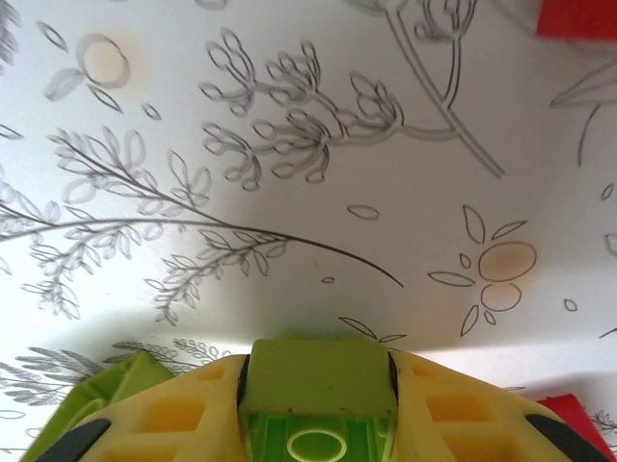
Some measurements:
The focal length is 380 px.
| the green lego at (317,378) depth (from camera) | 8.3 cm |
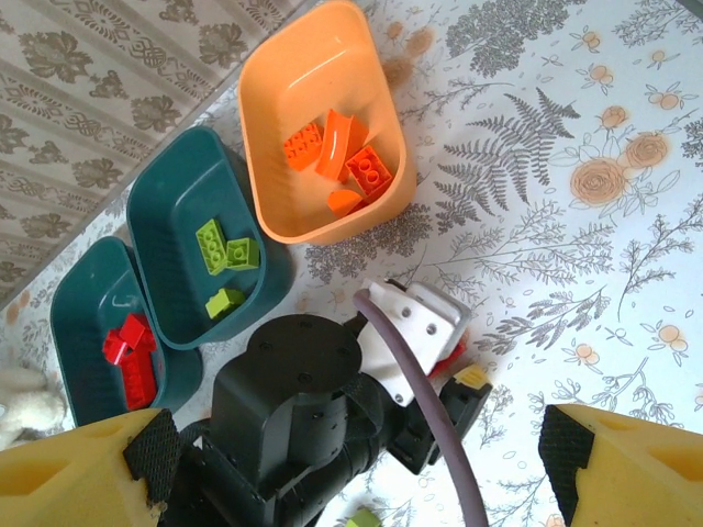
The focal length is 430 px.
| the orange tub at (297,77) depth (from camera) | 51.2 cm |
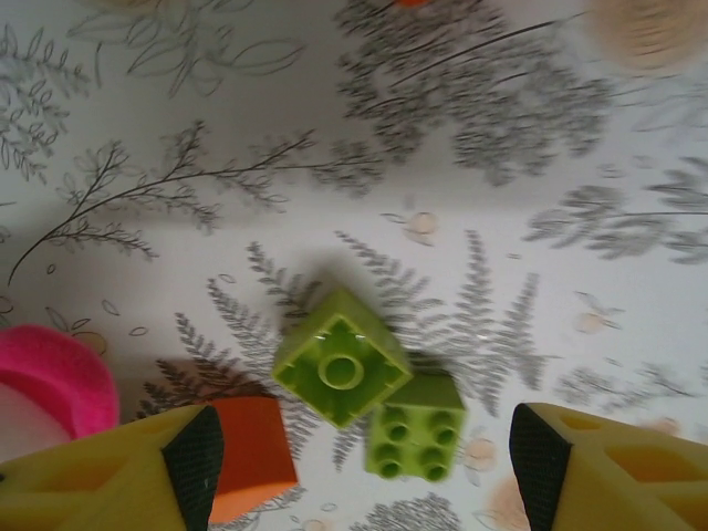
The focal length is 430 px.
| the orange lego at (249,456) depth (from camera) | 13.9 cm |
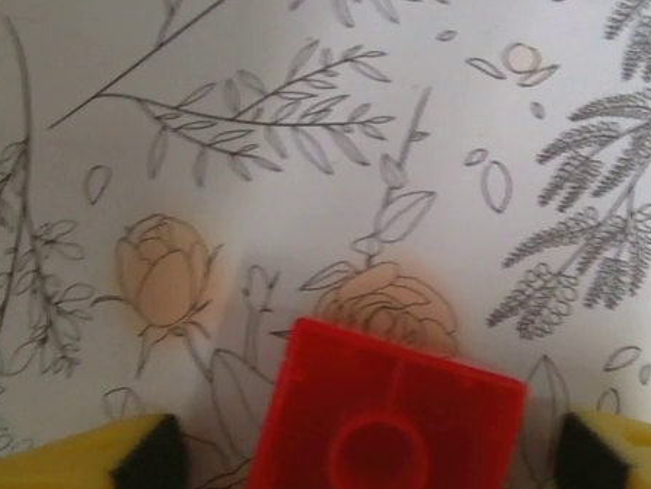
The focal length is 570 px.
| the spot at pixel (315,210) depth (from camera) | 9.9 cm |
